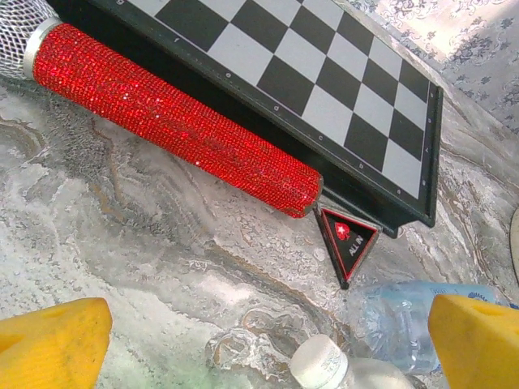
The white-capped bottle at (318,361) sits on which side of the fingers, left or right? Right
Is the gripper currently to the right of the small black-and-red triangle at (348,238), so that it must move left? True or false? False
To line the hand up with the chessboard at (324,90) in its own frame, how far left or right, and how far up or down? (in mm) 46 millimetres right, then 38 millimetres up
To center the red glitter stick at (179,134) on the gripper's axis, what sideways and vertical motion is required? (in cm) 5.3 centimetres left, then 2.2 centimetres up
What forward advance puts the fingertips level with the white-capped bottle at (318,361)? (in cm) 4.7 centimetres
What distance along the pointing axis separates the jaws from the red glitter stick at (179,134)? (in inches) 4.7 inches
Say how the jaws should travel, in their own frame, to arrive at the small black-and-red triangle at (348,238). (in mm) 65 millimetres right, then 71 millimetres down, then 148 millimetres forward
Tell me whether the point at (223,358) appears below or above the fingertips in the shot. Below
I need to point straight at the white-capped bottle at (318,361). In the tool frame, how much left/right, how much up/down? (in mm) 28 millimetres right, then 84 millimetres down
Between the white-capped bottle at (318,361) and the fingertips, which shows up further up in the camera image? The fingertips
